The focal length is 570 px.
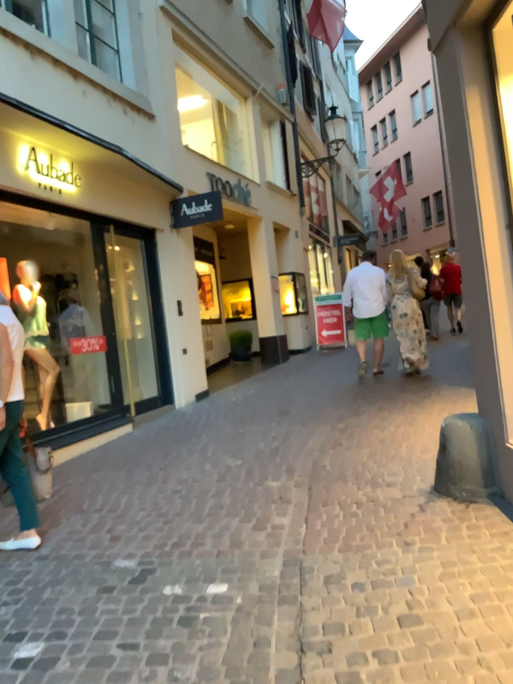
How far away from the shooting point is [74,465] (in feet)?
16.4

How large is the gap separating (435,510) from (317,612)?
115 centimetres

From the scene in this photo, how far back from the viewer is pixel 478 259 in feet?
10.6

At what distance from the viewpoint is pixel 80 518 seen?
12.2 feet

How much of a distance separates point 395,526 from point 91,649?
166cm

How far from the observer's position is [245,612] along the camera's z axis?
2461 millimetres

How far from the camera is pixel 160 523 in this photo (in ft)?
11.5

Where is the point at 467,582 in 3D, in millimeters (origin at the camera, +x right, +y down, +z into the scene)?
(913, 1066, 2471)

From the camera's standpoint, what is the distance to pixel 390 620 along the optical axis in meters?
2.27

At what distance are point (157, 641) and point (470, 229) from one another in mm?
2574

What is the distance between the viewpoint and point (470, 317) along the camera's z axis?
11.1 ft

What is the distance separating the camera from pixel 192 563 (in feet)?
9.68

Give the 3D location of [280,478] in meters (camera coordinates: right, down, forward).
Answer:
(0.18, 1.05, 4.20)

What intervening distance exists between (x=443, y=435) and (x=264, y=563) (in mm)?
1351

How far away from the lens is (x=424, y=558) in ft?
8.94

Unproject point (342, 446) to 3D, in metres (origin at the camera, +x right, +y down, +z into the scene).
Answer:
(0.73, 0.94, 4.83)
